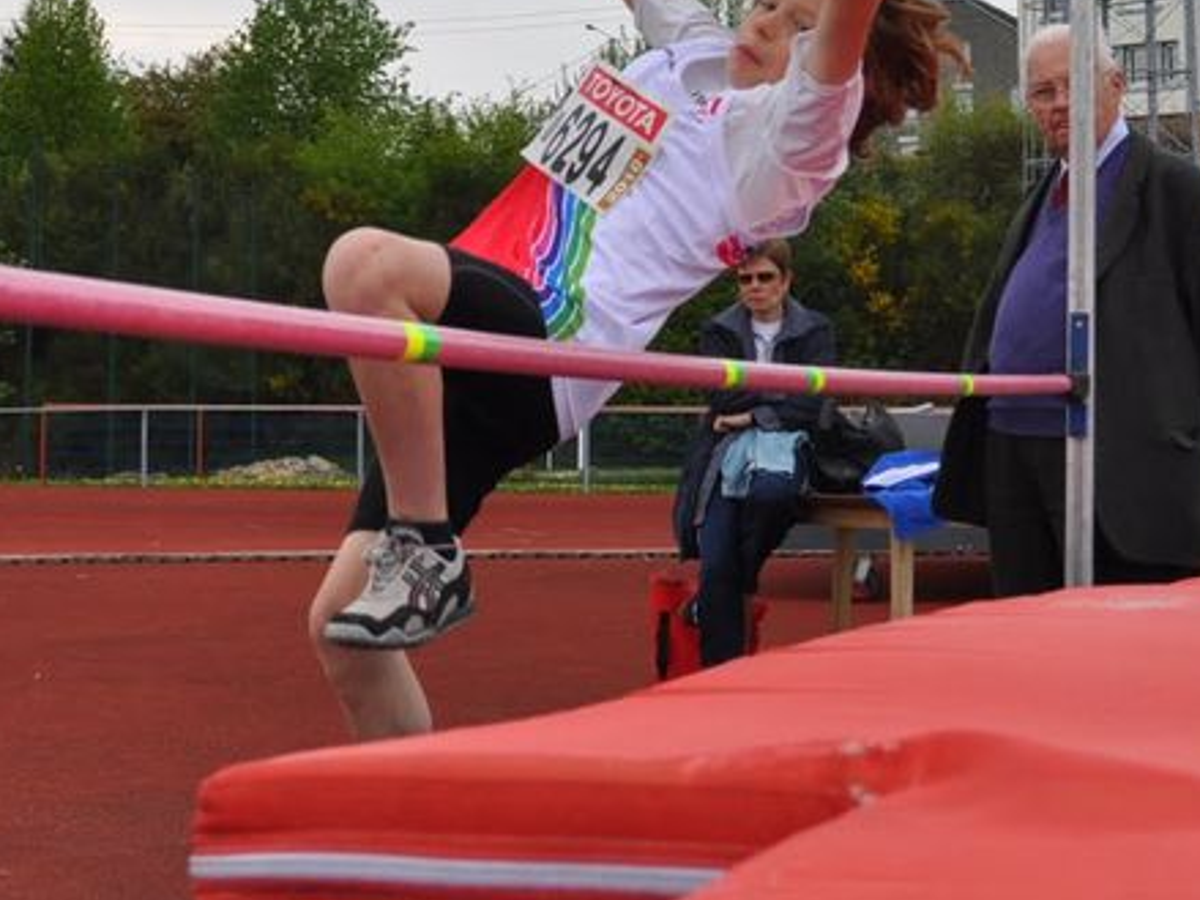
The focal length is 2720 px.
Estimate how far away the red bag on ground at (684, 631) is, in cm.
726.2
